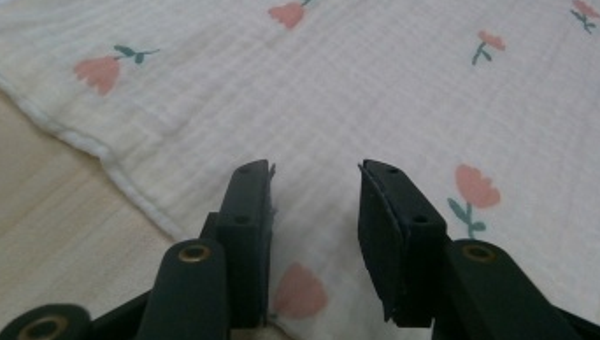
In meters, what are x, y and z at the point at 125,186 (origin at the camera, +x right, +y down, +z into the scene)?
(-0.060, 0.006, 0.127)

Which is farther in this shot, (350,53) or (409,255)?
(350,53)

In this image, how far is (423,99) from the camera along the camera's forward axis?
0.621ft

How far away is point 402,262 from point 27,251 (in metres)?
0.11

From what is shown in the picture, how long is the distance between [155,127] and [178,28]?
5.6 centimetres

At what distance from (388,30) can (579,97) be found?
113 mm

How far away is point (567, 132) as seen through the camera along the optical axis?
0.20 m

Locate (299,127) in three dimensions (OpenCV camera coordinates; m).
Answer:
(-0.001, -0.018, 0.161)

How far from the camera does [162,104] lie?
0.481 ft

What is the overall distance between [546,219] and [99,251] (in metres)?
0.18

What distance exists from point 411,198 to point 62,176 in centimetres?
11.1

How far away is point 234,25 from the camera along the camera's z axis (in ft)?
0.59

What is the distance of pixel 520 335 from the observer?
0.164ft

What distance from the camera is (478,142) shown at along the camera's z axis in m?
0.18

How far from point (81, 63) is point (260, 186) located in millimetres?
106

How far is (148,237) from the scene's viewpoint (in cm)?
12.2

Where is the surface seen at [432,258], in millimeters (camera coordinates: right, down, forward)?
(25, 17, 73)

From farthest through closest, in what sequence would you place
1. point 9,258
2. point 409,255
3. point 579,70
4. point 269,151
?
point 579,70, point 269,151, point 9,258, point 409,255

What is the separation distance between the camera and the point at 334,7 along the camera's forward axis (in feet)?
0.68

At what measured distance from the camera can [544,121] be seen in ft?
0.66

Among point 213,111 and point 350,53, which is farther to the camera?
point 350,53

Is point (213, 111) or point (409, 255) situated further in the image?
point (213, 111)

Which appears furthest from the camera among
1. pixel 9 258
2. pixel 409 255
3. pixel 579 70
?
pixel 579 70
